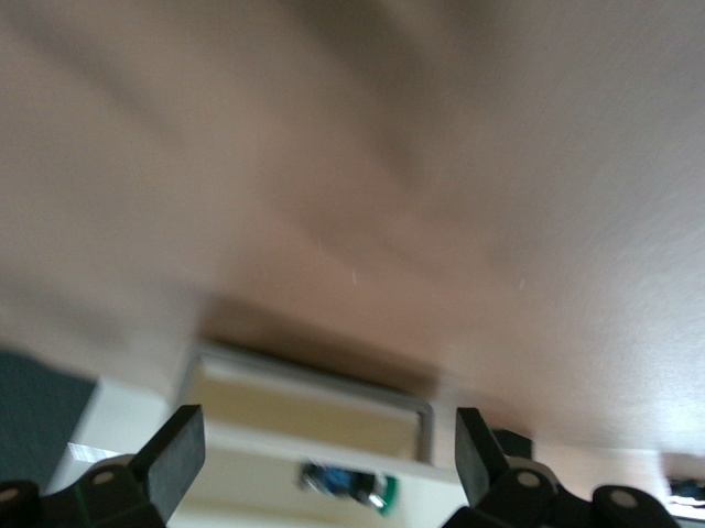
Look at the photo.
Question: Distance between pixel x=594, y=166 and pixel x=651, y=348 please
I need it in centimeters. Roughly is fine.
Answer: 19 cm

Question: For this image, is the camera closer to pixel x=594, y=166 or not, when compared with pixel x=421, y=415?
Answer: yes

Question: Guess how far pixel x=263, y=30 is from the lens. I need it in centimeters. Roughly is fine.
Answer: 13 cm

